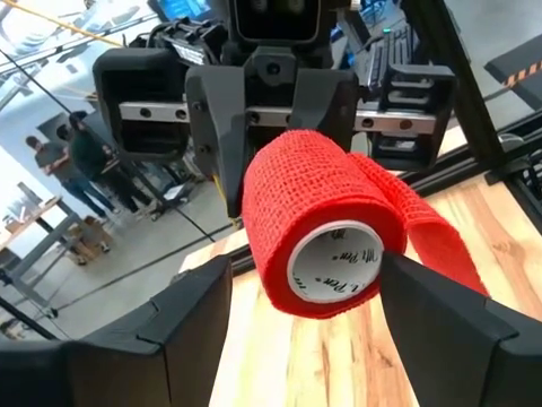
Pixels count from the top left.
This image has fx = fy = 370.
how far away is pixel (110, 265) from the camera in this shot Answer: Roughly 423.7 cm.
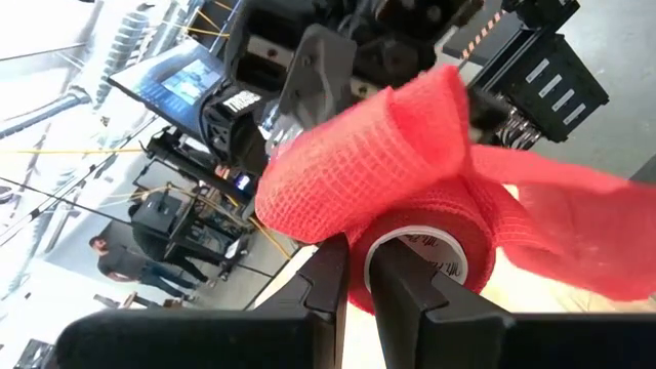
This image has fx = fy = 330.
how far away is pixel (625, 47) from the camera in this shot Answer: Roughly 147.1 cm.
